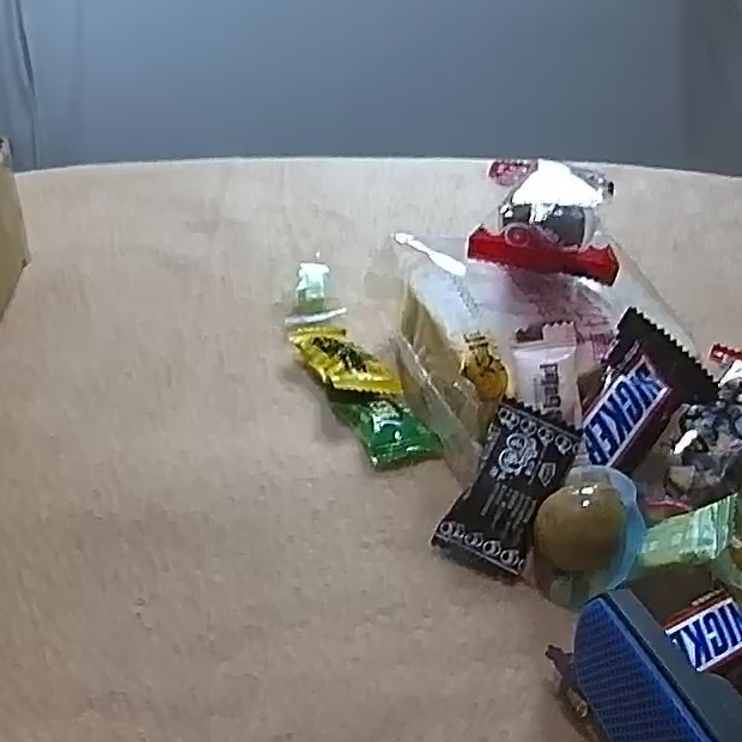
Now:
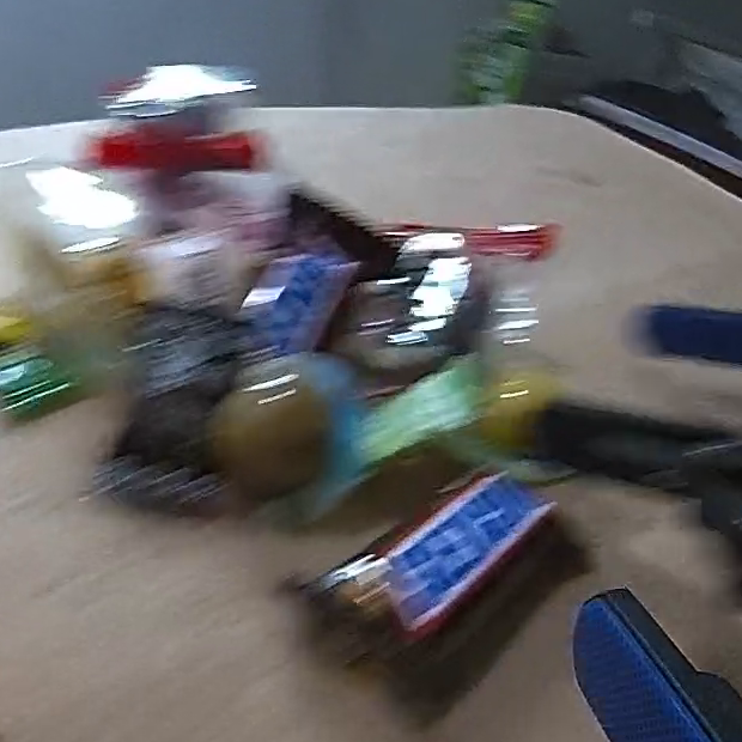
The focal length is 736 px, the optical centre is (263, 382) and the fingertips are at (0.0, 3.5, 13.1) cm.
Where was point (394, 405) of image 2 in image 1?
[675, 523]
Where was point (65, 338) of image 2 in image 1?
[434, 406]
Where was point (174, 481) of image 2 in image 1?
[498, 548]
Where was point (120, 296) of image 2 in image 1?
[485, 388]
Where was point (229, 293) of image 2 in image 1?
[569, 402]
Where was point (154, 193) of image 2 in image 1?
[523, 294]
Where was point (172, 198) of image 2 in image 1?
[537, 300]
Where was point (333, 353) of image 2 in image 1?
[639, 463]
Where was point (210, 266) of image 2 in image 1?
[559, 375]
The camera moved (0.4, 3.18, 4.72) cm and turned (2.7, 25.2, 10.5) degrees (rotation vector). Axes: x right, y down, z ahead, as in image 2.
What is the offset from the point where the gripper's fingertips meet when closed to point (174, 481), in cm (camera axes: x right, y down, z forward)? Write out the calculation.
Match in image 1: (498, 548)
Lens distortion: too large to triangulate
Estimated depth ≈ 16.7 cm
Right of the camera = (x - centre x) * depth / focal length = (174 - 263) * 16.7 / 736 = -2.0 cm
Down from the camera = (y - centre y) * depth / focal length = (481 - 382) * 16.7 / 736 = 2.2 cm
From the fingertips = (right, down, depth) - fingertips = (-2.0, 2.2, 16.7) - (0.0, 3.5, 13.1) = (-2.0, -1.3, 3.6) cm
Is that point where the fingertips would close? no
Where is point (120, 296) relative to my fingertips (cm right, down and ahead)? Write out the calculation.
Match in image 1: (485, 388)
Lens distortion: small
With the camera's turn undone = (485, 388) rotated by (-2.7, -25.2, -10.5) degrees = (157, 412)
Shift in y = 412 - 296 = 116 px
Pixels from centre = 412 - 382 = 30 px
Depth = (focal length * move down - pixels from centre * move ahead) / shift = (736 * 3.18 - 30 * 4.72) / 116 = (2340.48 - 141.6) / 116 = 2198.88 / 116 = 19.0 cm
Right of the camera = (x - centre x) * depth / focal length = (120 - 263) * 19.0 / 736 = -3.7 cm
Down from the camera = (y - centre y) * depth / focal length = (296 - 382) * 19.0 / 736 = -2.2 cm
From the fingertips = (right, down, depth) - fingertips = (-3.7, -2.2, 19.0) - (0.0, 3.5, 13.1) = (-3.7, -5.7, 5.9) cm
Is that point where the fingertips would close? no
